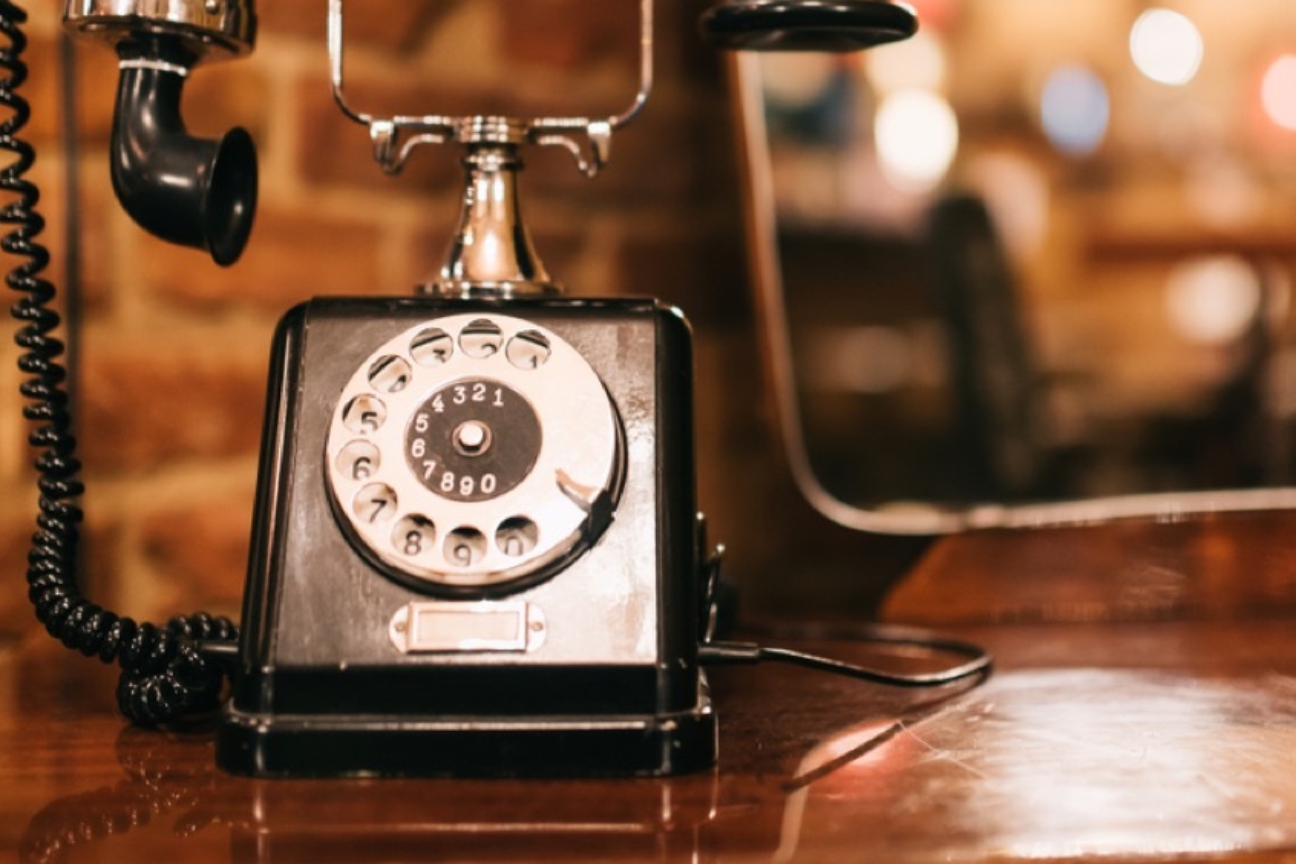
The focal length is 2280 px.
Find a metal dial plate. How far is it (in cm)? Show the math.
Location: (472, 452)
Edge pixels: (325, 468), (619, 434)
Apparent size = √((619 − 325)² + (468 − 434)²) = 296 px
Real size ≈ 7.8 cm
Depth = focal length × real size ÷ apparent size = 2280 × 7.8 ÷ 296 = 60.1 cm
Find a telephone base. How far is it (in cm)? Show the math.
Location: (468, 745)
Edge pixels: (216, 749), (717, 742)
Apparent size = √((717 − 216)² + (749 − 742)²) = 501 px
Real size ≈ 12.5 cm
Depth = focal length × real size ÷ apparent size = 2280 × 12.5 ÷ 501 = 56.9 cm
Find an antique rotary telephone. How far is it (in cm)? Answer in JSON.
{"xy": [431, 402], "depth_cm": 60.3}
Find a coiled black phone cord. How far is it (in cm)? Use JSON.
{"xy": [55, 543], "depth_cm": 66.2}
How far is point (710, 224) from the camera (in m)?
0.96
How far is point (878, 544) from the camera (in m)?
0.88
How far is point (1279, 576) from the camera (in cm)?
85.9
